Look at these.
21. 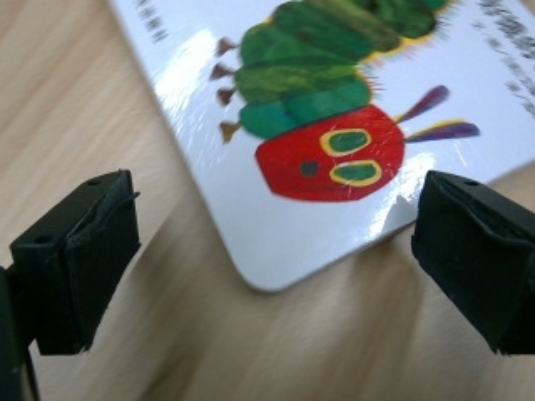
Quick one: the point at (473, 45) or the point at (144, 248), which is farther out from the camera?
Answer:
The point at (473, 45).
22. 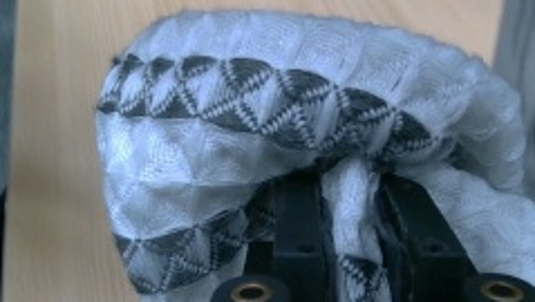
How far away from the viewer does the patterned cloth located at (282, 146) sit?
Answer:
9.3 centimetres.
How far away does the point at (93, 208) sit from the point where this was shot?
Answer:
22.5 centimetres.
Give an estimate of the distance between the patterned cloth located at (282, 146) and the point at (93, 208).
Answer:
15.8 centimetres.
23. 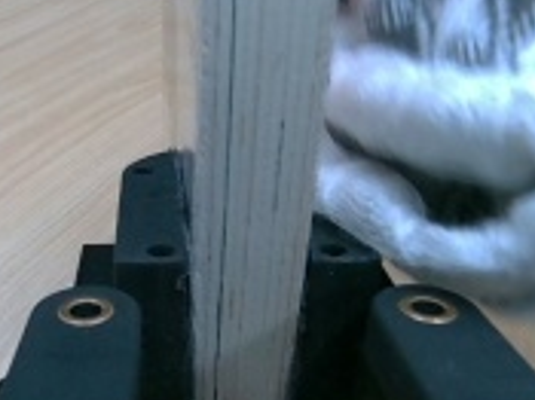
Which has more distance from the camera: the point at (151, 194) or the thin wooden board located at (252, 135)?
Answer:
The point at (151, 194).
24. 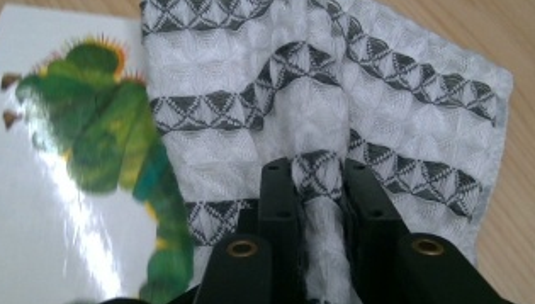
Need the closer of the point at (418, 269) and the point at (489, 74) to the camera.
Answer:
The point at (418, 269).
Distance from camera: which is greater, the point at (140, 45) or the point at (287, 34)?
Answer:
The point at (140, 45).
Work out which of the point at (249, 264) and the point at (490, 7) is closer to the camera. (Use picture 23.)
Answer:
The point at (249, 264).
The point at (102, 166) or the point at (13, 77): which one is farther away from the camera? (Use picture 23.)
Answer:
The point at (13, 77).
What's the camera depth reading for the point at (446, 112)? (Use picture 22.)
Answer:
9.0 centimetres.
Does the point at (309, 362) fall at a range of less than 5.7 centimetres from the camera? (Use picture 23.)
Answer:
No.
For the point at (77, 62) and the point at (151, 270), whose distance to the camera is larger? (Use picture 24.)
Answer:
The point at (77, 62).
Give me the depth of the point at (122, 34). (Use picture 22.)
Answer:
31.3 centimetres.
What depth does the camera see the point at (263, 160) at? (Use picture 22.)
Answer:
9.4 centimetres.
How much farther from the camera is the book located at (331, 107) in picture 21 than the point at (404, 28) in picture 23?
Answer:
2.5 centimetres.
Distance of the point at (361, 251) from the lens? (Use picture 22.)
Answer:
8.6 centimetres.
